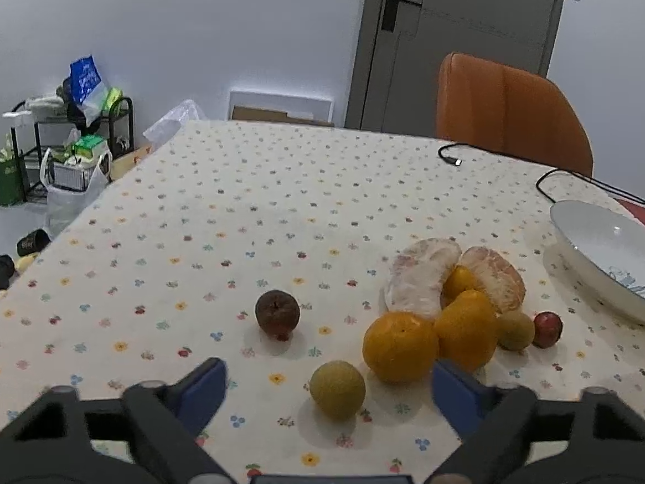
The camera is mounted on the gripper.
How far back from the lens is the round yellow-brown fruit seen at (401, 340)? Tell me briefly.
Depth: 0.198 m.
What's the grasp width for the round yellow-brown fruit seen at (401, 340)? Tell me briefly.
0.038 m or so.
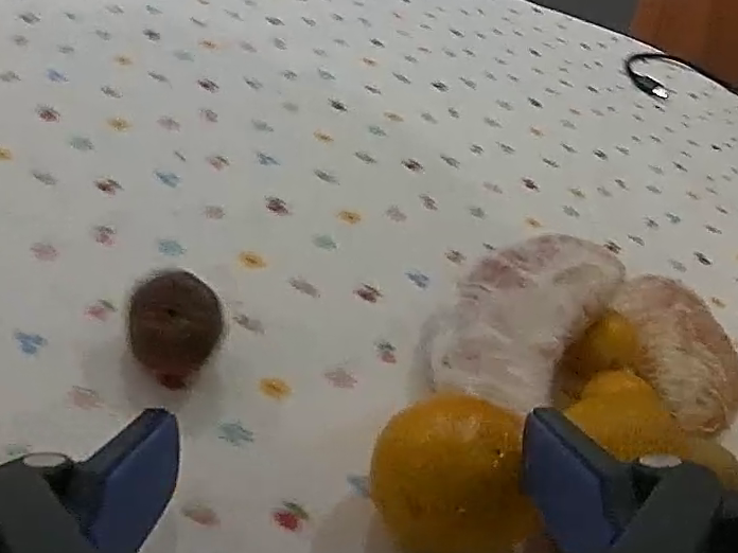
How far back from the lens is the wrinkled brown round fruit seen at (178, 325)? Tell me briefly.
Depth: 0.180 m.
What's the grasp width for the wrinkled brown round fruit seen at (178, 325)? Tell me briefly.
0.024 m or so.
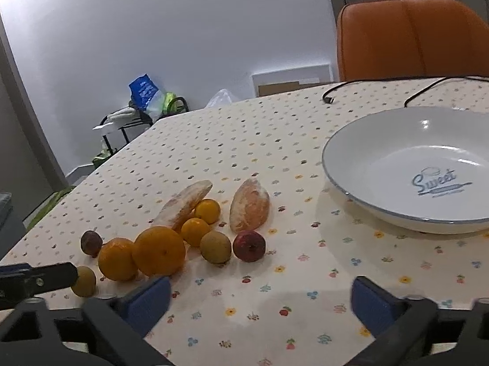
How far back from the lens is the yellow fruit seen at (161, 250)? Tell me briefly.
Depth: 0.246 m.
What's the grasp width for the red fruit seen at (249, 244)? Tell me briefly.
0.025 m or so.
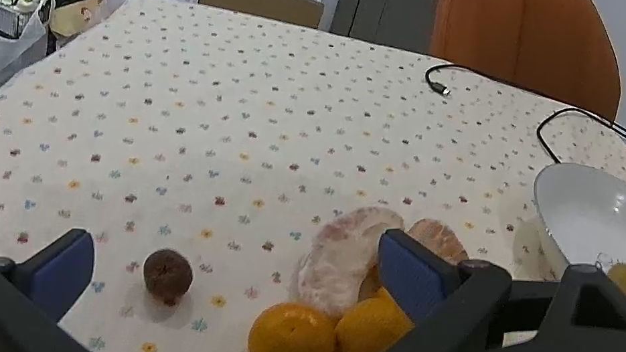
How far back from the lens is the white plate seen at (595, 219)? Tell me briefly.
Depth: 0.350 m.
